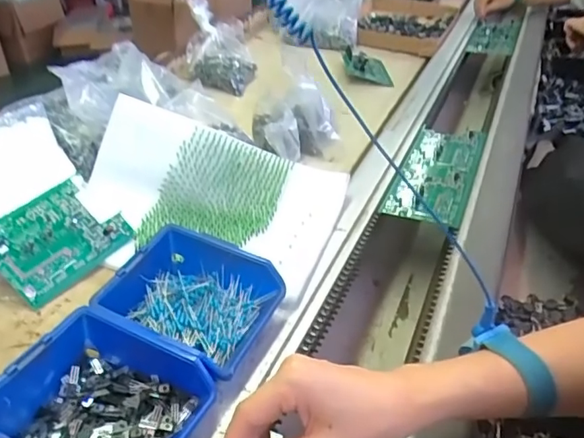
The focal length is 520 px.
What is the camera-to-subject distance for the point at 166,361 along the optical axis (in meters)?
0.39

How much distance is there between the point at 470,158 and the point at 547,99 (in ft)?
1.06

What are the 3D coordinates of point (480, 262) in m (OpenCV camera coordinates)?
(0.205, 0.048, 0.587)

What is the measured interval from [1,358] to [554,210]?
612mm

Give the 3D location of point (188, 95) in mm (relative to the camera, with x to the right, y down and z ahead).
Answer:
(-136, -162, 682)

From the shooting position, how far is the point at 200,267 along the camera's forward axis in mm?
500

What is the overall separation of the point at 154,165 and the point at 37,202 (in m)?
0.14

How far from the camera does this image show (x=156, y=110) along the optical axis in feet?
2.03

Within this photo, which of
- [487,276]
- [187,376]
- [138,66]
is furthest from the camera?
[138,66]

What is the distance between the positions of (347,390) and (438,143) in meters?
0.53

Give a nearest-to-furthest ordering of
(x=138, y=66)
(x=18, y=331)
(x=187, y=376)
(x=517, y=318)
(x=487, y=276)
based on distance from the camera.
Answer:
(x=187, y=376) < (x=18, y=331) < (x=517, y=318) < (x=487, y=276) < (x=138, y=66)

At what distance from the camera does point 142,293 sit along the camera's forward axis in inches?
18.22

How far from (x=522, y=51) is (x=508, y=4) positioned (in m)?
0.30

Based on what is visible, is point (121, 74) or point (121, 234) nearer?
point (121, 234)

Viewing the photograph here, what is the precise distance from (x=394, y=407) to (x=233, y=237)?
30.0 centimetres

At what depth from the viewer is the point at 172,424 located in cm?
37.3

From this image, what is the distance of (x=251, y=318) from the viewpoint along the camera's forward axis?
459 mm

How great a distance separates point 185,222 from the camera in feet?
1.94

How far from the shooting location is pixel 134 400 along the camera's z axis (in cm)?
38.9

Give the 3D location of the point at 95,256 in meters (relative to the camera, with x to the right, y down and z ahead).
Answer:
(-0.205, 0.039, 0.536)

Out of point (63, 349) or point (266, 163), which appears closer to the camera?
point (63, 349)

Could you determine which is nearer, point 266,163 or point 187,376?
point 187,376

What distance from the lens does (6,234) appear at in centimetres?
49.8
